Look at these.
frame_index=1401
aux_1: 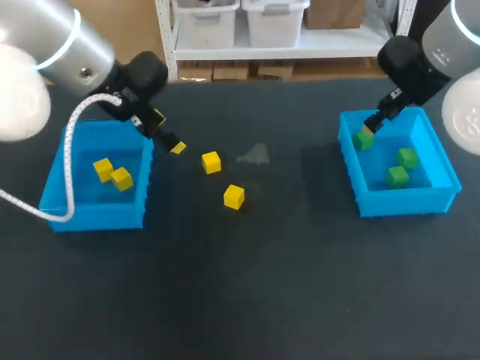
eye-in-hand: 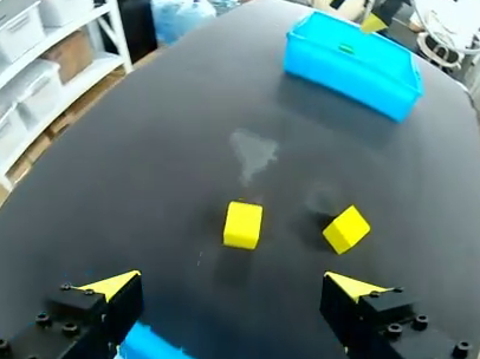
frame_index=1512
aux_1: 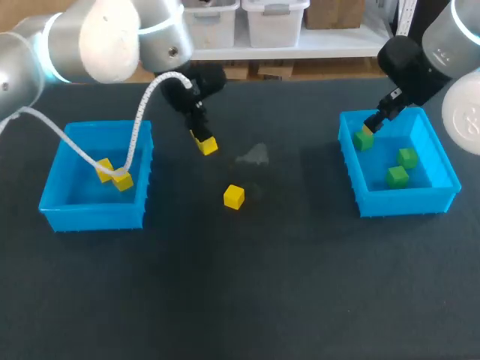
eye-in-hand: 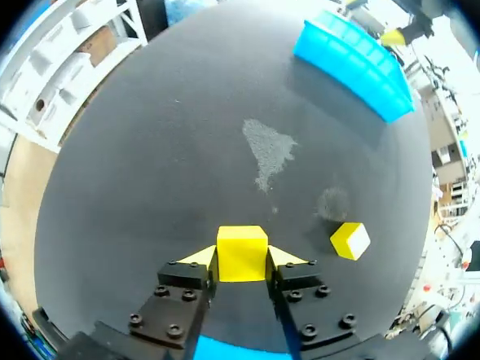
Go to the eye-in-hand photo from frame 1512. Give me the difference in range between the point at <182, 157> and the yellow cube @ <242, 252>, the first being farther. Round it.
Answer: 0.06 m
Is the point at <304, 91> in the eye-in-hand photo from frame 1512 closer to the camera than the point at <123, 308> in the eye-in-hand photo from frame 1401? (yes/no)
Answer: no
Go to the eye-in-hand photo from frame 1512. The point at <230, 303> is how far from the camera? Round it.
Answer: 0.14 m
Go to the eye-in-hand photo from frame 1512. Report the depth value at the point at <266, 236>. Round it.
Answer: 0.10 m
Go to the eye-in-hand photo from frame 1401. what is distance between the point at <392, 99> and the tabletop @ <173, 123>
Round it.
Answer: 0.32 m
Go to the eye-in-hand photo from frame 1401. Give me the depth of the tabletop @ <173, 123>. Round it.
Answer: 0.31 m
